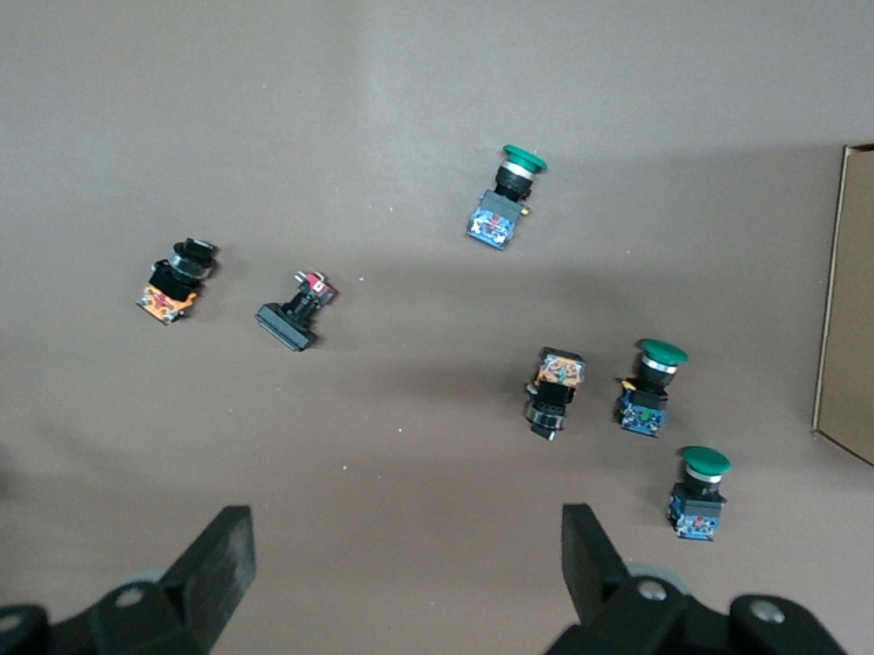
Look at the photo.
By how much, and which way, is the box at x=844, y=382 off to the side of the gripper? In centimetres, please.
Roughly 34.1 cm to the right.

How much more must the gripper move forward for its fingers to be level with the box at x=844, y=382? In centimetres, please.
25.8 cm along the approach axis.

